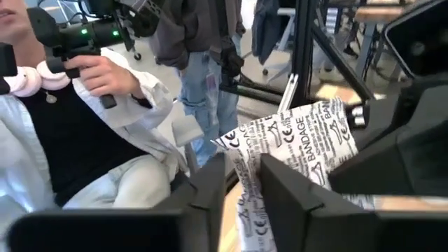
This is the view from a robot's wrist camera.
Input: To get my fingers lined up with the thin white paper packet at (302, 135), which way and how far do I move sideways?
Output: right 1.2 in
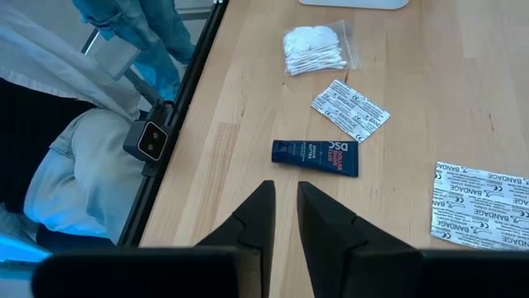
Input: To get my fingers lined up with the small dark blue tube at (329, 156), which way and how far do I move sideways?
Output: right 2.6 in
